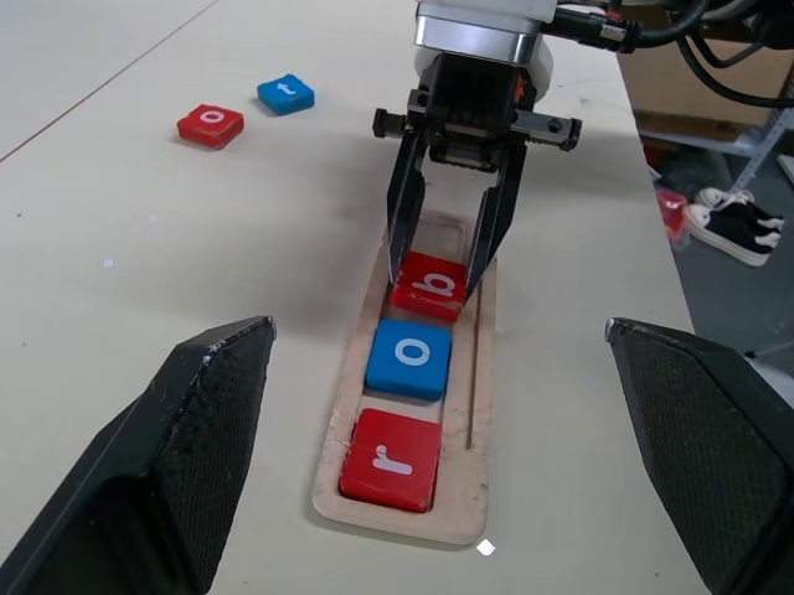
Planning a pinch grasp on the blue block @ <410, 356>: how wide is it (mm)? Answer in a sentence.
The width of the blue block @ <410, 356> is 31 millimeters.
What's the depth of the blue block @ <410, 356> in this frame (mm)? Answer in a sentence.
The z-distance from the camera to the blue block @ <410, 356> is 198 millimeters.
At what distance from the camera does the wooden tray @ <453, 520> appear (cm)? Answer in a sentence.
In camera coordinates, the wooden tray @ <453, 520> has a depth of 16.4 centimeters.
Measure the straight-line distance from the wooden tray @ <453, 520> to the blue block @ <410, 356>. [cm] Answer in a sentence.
Between the wooden tray @ <453, 520> and the blue block @ <410, 356>, the distance is 6.3 centimeters.
